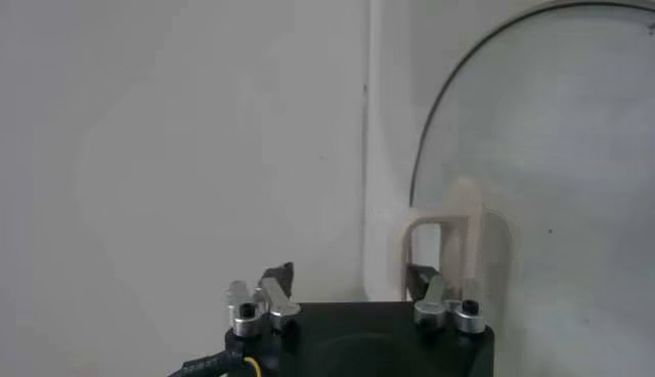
How far off is the point at (226, 285) from whoever took this picture? Answer in a sentence.
Answer: Measured from the camera, the point at (226, 285) is 540mm away.
How far from the camera would you say the point at (43, 39) is? Answer in a sentence.
Answer: Seen from the camera, the point at (43, 39) lies at a depth of 436mm.
What is the depth value of the point at (355, 16)? Answer in a sentence.
Answer: From the lens, the point at (355, 16) is about 477mm away.
Camera-to-point at (570, 81) range? Answer in a sentence.
Answer: From the viewpoint of this photo, the point at (570, 81) is 150mm away.
